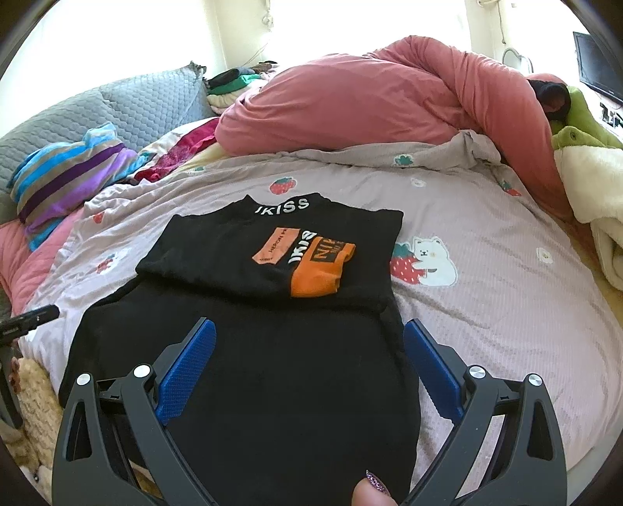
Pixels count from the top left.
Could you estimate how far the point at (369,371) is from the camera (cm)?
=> 17.2 cm
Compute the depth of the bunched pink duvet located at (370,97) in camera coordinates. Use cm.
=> 42.3 cm
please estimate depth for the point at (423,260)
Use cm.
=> 27.2 cm
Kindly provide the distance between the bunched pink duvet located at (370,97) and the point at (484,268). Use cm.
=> 41.2 cm
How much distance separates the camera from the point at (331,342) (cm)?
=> 20.3 cm
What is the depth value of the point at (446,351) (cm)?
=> 8.1 cm
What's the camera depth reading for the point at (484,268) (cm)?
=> 23.9 cm
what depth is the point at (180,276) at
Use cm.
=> 27.8 cm
